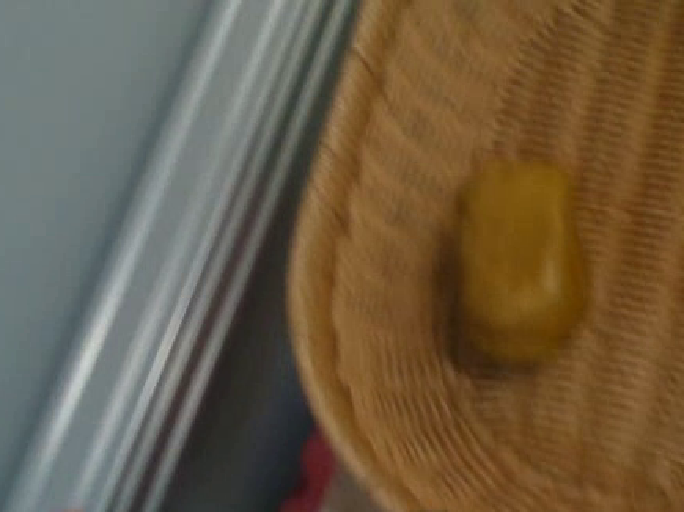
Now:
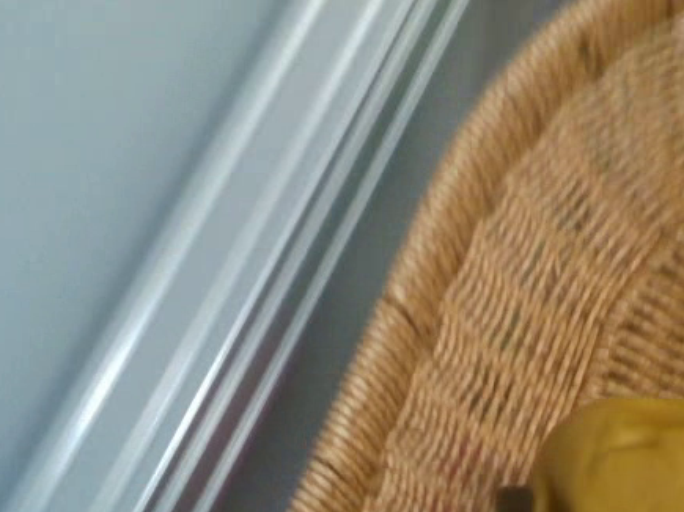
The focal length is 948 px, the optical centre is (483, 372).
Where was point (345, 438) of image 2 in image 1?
[334, 139]
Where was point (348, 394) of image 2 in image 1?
[333, 113]
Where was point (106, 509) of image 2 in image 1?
[175, 255]
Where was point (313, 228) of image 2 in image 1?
[293, 53]
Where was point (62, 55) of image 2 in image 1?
out of view
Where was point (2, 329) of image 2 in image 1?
[86, 141]
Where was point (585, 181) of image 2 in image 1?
out of view
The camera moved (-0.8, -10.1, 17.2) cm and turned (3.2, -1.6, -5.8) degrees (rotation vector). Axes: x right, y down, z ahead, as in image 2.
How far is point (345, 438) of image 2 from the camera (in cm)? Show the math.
Match in image 1: (334, 139)
Lens distortion: small
Corrected for the turn = (334, 139) rotated by (-3.2, 1.6, 5.8) degrees = (384, 183)
Shift in y = 183 − 438 = -255 px
Pixels from centre = 183 − 372 = -189 px
Depth = (focal length × move down − pixels from centre × move ahead) ÷ shift = (948 × (-10.1) − (-189) × 17.2) ÷ (-255) = (-9574.8 − (-3250.8)) ÷ (-255) = -6324 ÷ (-255) = 24.8 cm
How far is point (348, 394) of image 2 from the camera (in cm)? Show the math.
Match in image 1: (333, 113)
Lens distortion: small
Corrected for the turn = (333, 113) rotated by (-3.2, 1.6, 5.8) degrees = (386, 158)
Shift in y = 158 − 394 = -236 px
Pixels from centre = 158 − 372 = -214 px
Depth = (focal length × move down − pixels from centre × move ahead) ÷ shift = (948 × (-10.1) − (-214) × 17.2) ÷ (-236) = (-9574.8 − (-3680.8)) ÷ (-236) = -5894 ÷ (-236) = 25.0 cm
